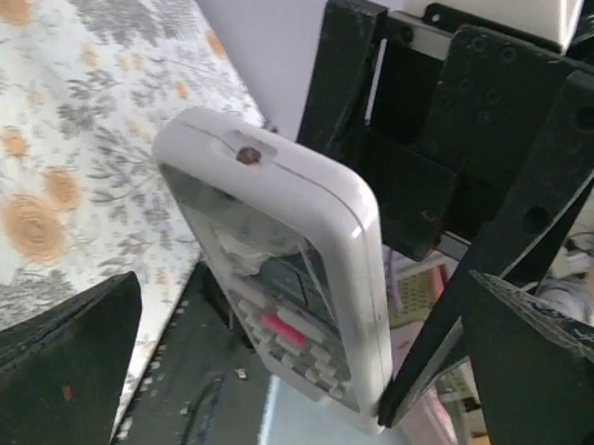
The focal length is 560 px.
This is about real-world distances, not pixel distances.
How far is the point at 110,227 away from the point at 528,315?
32.0 centimetres

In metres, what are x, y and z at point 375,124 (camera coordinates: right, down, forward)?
(0.032, -0.040, 0.224)

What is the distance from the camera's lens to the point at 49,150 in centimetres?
35.3

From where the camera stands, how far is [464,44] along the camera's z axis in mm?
182

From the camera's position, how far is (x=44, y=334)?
9.7cm

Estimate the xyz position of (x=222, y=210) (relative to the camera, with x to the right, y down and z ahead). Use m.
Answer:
(-0.017, -0.003, 0.126)

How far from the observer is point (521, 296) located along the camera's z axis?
120 millimetres

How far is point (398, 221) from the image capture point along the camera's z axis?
227mm

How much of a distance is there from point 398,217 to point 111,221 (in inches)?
9.04

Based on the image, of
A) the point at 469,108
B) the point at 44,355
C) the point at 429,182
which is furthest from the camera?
the point at 429,182

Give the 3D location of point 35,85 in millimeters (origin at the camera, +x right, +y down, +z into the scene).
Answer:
(-171, -90, 366)

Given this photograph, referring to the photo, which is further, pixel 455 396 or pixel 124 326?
pixel 455 396

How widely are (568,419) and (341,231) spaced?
0.163 ft

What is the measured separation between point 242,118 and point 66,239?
1.323ft

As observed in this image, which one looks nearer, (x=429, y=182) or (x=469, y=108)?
(x=469, y=108)

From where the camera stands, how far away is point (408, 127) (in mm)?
219

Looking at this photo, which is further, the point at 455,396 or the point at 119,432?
the point at 455,396

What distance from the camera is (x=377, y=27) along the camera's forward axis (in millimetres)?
191

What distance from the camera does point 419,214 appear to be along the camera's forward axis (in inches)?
8.64

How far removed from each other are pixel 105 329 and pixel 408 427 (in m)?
0.727

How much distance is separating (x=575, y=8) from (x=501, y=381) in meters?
0.132

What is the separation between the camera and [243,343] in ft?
1.540

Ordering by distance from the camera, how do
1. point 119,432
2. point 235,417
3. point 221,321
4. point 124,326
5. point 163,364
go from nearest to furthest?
point 124,326
point 119,432
point 163,364
point 235,417
point 221,321
